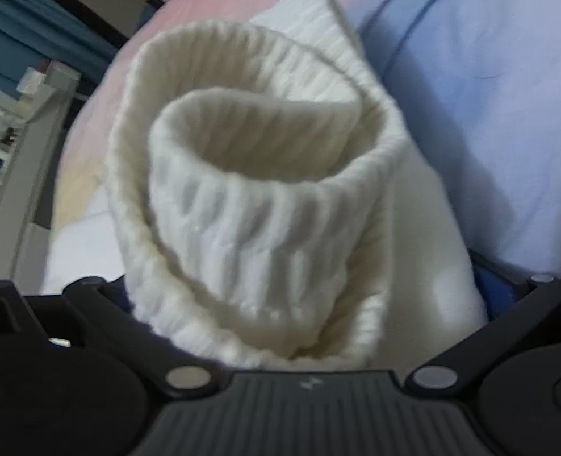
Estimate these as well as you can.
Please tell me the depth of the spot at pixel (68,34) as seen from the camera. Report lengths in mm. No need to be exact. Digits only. 1654
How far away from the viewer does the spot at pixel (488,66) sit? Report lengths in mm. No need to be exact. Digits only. 158
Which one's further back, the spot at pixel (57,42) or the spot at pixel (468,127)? spot at pixel (57,42)
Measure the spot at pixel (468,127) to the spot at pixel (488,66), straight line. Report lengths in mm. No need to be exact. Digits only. 31
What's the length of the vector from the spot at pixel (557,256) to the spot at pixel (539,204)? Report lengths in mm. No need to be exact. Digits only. 20
